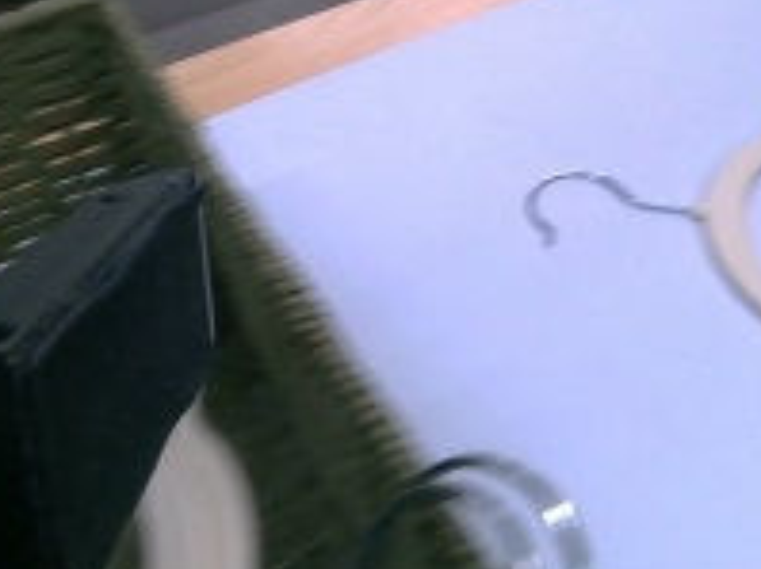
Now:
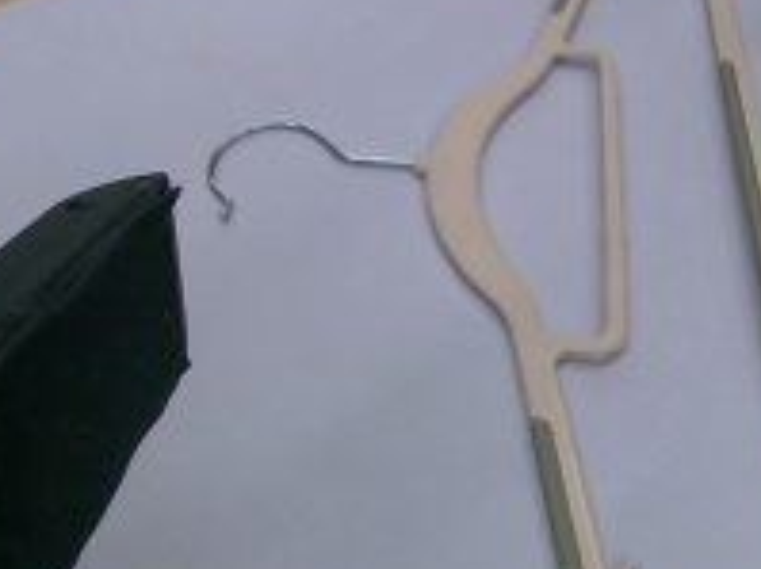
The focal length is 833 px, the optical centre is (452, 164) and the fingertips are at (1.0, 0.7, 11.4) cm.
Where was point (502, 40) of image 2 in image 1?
[744, 114]
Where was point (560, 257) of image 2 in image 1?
out of view
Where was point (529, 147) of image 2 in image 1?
out of view
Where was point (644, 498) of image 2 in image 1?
out of view
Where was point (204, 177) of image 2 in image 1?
[521, 212]
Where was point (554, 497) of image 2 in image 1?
out of view
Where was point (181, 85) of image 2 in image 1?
[490, 140]
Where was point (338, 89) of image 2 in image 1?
[616, 149]
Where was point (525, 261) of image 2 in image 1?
out of view
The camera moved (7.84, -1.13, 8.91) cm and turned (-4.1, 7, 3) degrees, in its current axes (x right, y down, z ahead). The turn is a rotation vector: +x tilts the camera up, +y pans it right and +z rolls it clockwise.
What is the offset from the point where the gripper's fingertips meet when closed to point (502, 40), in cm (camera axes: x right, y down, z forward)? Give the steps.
Match in image 1: (744, 114)
Lens distortion: small
Without the rotation = (744, 114) rotated by (4.1, -7, -3) degrees = (631, 44)
Parallax in x = 631 - 502 = 129 px
Pixels from centre = 631 - 452 = 179 px
Depth = (focal length × move right - pixels from centre × move ahead) / parallax = (833 × 7.84 - 179 × 8.91) / 129 = (6530.72 - 1594.89) / 129 = 4935.83 / 129 = 38.3 cm
Right of the camera = (x - centre x) × depth / focal length = (502 - 452) × 38.3 / 833 = 2.3 cm
Down from the camera = (y - centre y) × depth / focal length = (40 - 164) × 38.3 / 833 = -5.7 cm
From the fingertips = (right, down, depth) - fingertips = (2.3, -5.7, 38.3) - (1.0, 0.7, 11.4) = (1.3, -6.4, 26.9) cm
If I closed now, would that point be between the fingertips? no
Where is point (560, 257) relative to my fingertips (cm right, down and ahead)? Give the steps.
Match in image 1: out of view, so can't triangulate
Depth ≈ 28.6 cm
Right of the camera = (x - centre x) × depth / focal length = (560 - 452) × 28.6 / 833 = 3.7 cm
Down from the camera = (y - centre y) × depth / focal length = (257 - 164) × 28.6 / 833 = 3.2 cm
From the fingertips = (right, down, depth) - fingertips = (3.7, 3.2, 28.6) - (1.0, 0.7, 11.4) = (2.7, 2.5, 17.2) cm
If I closed now, would that point be between the fingertips? no
